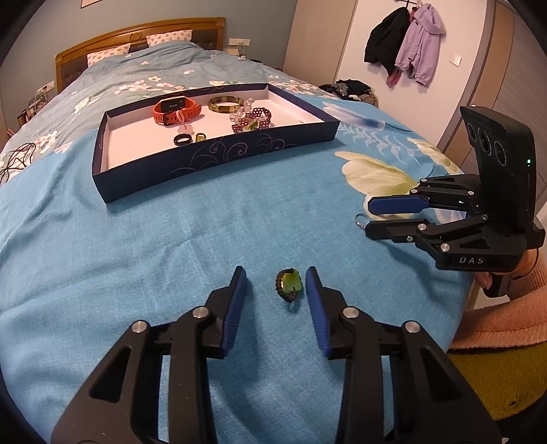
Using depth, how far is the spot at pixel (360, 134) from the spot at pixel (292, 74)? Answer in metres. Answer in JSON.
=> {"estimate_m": 2.453}
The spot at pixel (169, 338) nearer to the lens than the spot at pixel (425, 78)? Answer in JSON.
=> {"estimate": true}
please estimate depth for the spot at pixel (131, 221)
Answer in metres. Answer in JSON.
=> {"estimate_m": 0.138}
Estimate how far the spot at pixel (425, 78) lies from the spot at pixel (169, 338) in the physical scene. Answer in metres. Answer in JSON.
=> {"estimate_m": 1.765}
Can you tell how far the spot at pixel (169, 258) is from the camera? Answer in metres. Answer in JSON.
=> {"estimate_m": 0.127}
